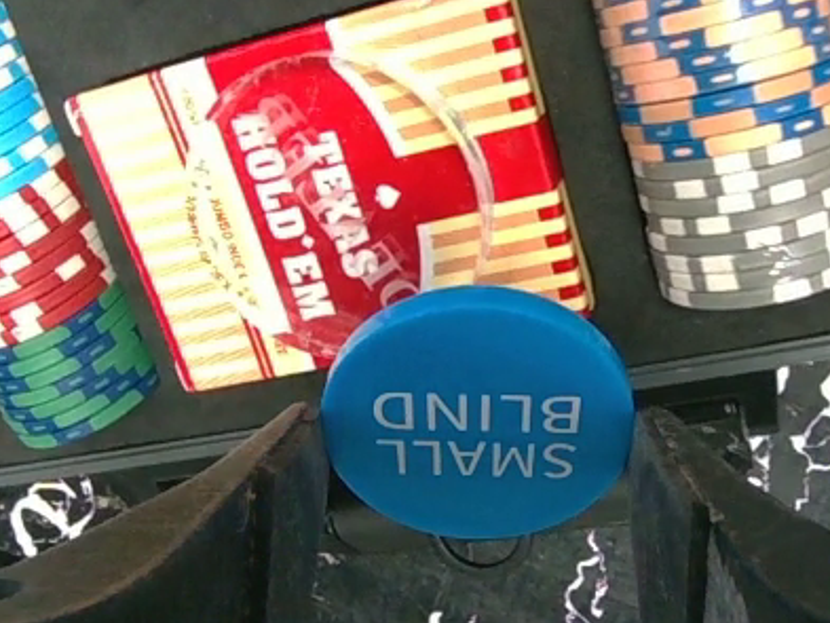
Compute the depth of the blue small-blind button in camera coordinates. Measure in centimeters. 14.0 cm
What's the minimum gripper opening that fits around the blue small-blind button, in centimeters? 4.8 cm
